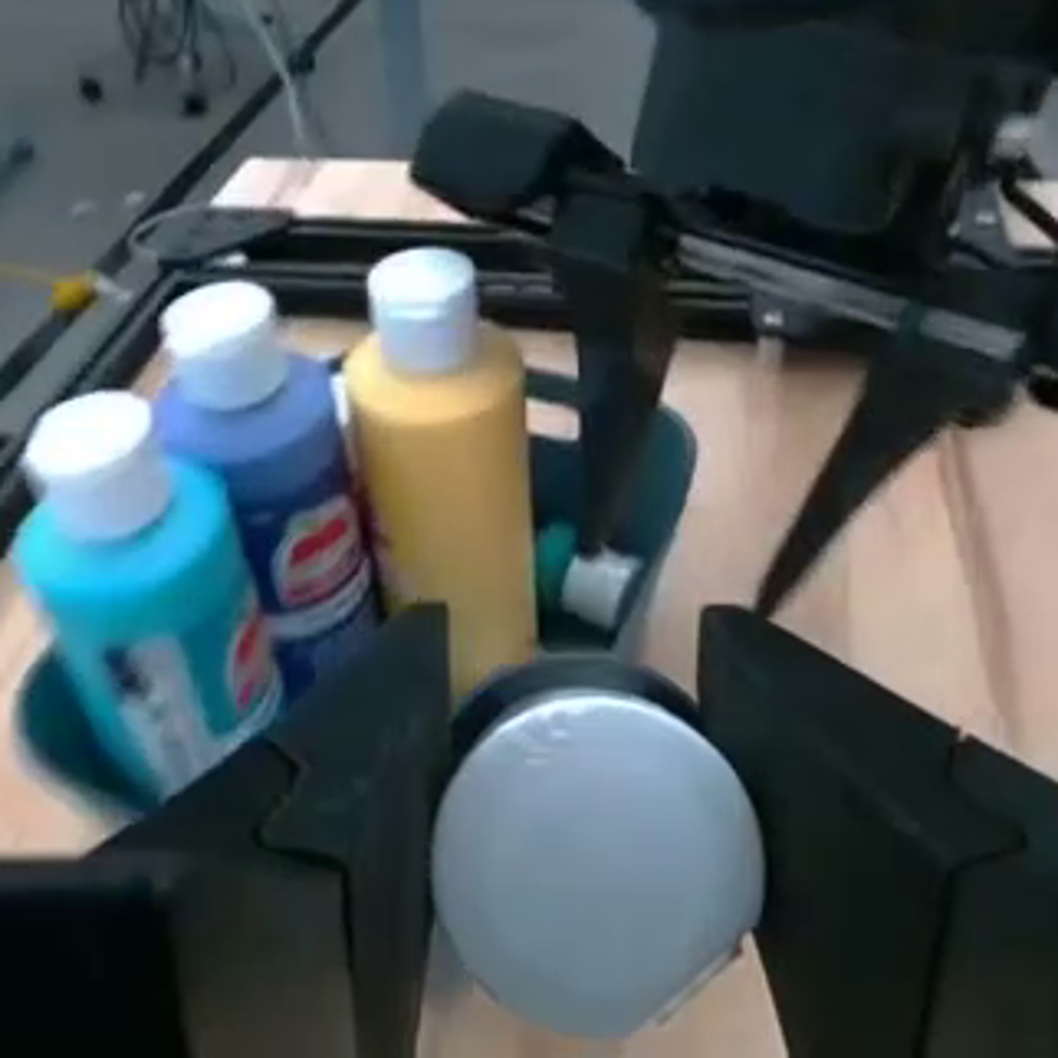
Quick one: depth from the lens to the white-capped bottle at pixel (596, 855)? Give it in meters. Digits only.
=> 0.084
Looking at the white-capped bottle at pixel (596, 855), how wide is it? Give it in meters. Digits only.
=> 0.026
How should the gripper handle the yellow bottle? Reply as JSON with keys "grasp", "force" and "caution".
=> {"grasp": "around the body, below the cap", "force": "moderate, so it doesn't get squeezed", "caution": "lift straight up to avoid knocking the bottles beside it"}
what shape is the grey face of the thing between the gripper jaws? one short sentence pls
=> It's roughly round.
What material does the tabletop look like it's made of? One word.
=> Wood
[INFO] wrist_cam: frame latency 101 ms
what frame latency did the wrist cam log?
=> 101 ms
